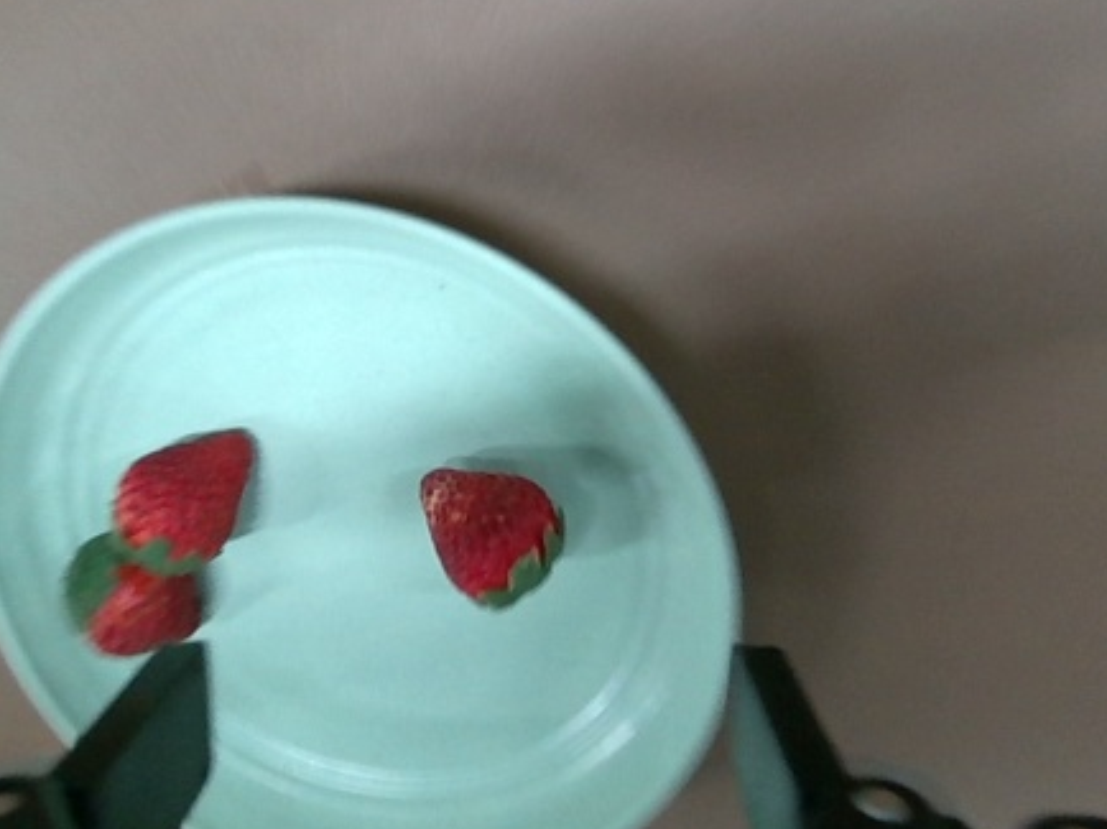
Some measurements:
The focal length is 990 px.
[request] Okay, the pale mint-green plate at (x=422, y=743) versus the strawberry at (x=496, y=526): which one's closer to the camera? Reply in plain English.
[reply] The strawberry is nearer the lens.
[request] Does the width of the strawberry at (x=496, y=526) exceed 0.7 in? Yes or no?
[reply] Yes
